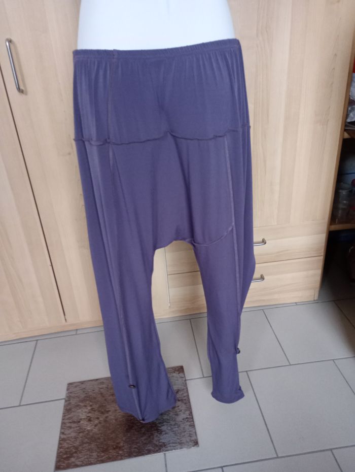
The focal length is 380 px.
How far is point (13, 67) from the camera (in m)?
1.051
